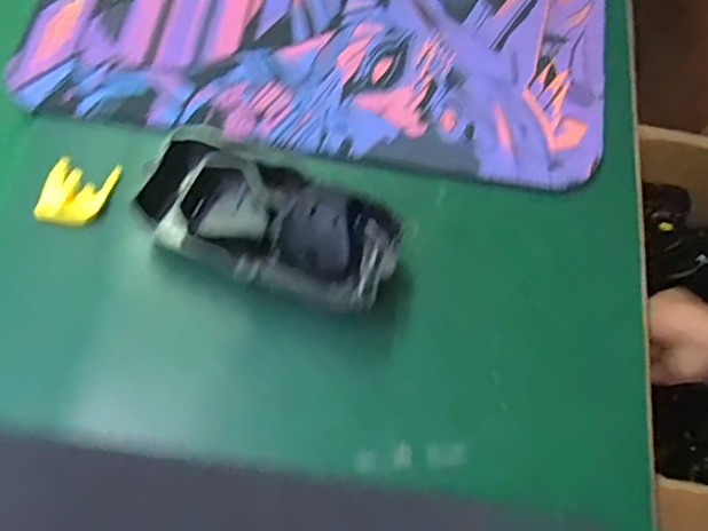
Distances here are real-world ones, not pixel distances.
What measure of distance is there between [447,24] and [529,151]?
8.6cm

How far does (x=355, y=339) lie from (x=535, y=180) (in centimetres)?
11.7

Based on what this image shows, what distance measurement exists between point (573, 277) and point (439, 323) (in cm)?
6.7

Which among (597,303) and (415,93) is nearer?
(597,303)

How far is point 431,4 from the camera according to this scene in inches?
13.64

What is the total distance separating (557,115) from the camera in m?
0.326

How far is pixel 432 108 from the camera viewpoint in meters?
0.322

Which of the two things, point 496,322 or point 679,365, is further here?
point 679,365

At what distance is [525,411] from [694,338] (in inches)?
13.49

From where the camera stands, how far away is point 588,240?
0.992ft

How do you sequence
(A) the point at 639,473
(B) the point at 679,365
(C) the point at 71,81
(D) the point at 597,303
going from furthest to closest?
(B) the point at 679,365, (C) the point at 71,81, (D) the point at 597,303, (A) the point at 639,473

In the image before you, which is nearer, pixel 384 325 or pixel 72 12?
pixel 384 325

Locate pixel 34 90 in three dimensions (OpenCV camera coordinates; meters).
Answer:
(-0.156, -0.086, 0.314)

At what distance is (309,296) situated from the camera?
0.284 m

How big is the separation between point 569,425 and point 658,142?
61.8 centimetres

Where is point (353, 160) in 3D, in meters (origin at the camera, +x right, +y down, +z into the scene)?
(0.000, -0.051, 0.309)

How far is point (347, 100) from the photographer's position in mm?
322

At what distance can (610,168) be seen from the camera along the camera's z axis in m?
0.317

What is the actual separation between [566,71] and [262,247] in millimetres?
183

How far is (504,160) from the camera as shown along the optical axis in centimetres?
31.1

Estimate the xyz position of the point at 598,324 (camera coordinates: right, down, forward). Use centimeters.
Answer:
(10.9, 2.6, 28.5)

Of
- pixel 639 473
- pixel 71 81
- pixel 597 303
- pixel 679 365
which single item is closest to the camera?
pixel 639 473

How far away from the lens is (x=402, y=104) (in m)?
0.323
